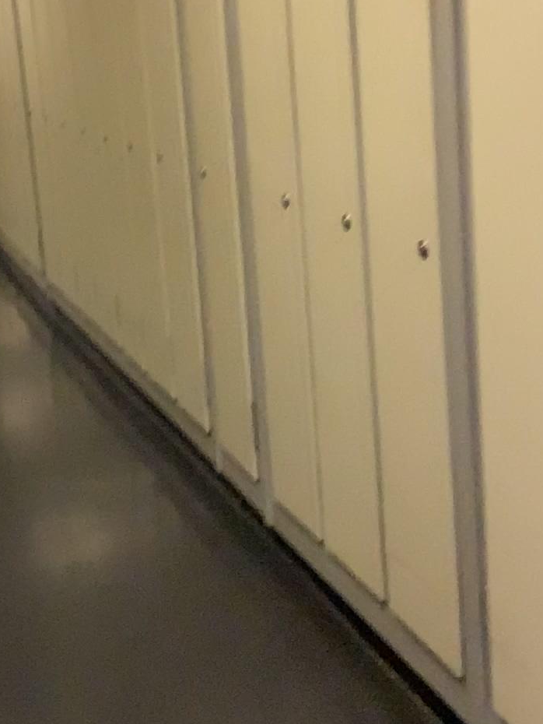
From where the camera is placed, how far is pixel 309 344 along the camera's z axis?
109 inches

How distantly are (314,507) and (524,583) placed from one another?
0.92 m

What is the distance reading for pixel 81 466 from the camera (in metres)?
3.81

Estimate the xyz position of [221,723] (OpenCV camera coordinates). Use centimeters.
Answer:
(-10, 70, 251)

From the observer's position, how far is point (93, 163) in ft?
14.5

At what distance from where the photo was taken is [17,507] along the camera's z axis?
353cm

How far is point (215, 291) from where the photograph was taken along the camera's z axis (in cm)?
332

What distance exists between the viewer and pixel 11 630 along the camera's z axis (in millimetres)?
2877

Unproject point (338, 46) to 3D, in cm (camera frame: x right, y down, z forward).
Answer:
(13, -61, 234)

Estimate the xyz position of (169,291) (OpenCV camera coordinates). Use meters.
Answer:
(-0.31, -0.21, 3.75)

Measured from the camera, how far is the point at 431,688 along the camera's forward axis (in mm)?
2499

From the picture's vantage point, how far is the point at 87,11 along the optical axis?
4.22 metres

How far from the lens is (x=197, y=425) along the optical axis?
3.71 metres

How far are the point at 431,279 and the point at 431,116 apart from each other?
291mm
